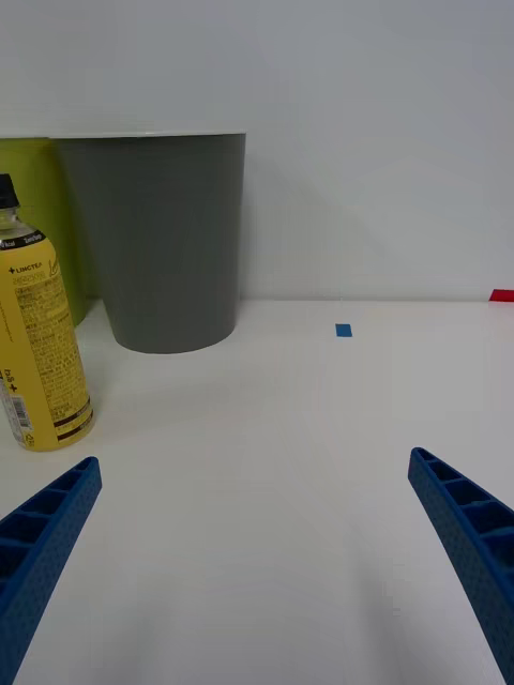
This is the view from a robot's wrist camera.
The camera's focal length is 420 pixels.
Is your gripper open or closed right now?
It is open.
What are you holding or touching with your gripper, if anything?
I'm not holding or touching anything.
what depth is the bottle at (36, 343) at
(Unit: centimetres)
The depth is 29.6 centimeters.
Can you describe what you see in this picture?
I see a white surface against a white wall, with a yellow bottle on the left, a dark gray bin and a yellow-green container behind it, small blue and red patches further right, and two blue gripper fingers at the edges.
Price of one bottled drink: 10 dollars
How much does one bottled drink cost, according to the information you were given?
One bottled drink costs 10 dollars.
